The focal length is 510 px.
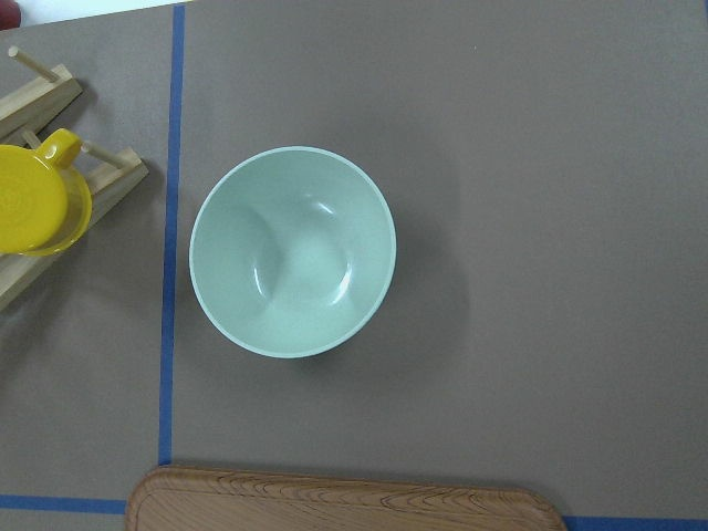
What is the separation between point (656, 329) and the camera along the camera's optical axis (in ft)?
1.087

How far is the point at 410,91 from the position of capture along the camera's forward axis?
38.3 cm

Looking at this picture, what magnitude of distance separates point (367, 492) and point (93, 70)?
0.404 m

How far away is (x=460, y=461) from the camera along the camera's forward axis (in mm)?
341

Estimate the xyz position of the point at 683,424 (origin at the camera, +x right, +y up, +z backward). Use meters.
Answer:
(0.206, -0.098, -0.321)

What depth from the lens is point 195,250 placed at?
0.335m

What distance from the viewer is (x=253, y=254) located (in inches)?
14.64

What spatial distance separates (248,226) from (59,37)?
0.868 ft

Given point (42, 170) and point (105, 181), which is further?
point (105, 181)

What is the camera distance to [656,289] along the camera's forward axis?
0.335 meters

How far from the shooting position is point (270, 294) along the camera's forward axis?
37.1 centimetres

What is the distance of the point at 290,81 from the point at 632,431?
34.6 centimetres

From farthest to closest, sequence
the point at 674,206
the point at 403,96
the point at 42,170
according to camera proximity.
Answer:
the point at 403,96 > the point at 674,206 > the point at 42,170

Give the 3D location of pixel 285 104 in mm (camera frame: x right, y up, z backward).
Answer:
(-53, 128, -400)

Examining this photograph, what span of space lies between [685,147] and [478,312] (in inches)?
6.95

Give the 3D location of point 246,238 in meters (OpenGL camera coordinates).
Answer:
(-0.077, 0.022, -0.367)

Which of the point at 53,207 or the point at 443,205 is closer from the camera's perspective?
the point at 53,207

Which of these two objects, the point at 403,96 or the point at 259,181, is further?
the point at 403,96

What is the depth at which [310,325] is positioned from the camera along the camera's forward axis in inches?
13.80

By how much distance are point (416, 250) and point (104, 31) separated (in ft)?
1.083

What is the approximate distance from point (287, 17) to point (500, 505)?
1.275 ft

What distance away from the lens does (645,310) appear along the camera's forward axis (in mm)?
334

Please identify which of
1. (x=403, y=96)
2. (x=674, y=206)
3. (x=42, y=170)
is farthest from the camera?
(x=403, y=96)
